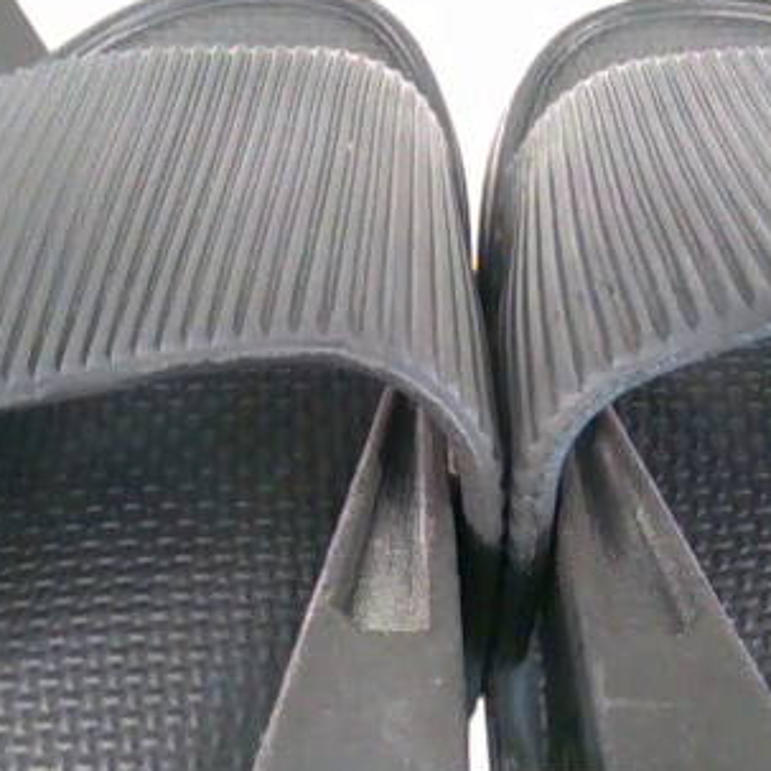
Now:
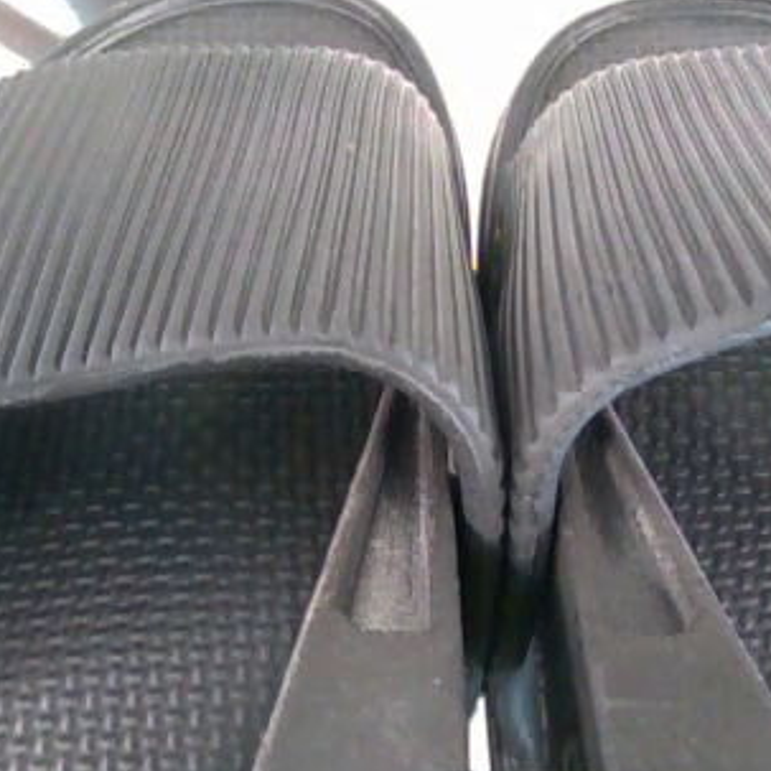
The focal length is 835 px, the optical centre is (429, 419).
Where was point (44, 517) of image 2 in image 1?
moved
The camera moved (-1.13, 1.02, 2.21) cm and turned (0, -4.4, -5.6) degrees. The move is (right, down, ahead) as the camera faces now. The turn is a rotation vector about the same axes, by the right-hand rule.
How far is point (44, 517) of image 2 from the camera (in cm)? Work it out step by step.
Match in image 1: it moved, so can't triangulate
Depth ~ 11.8 cm
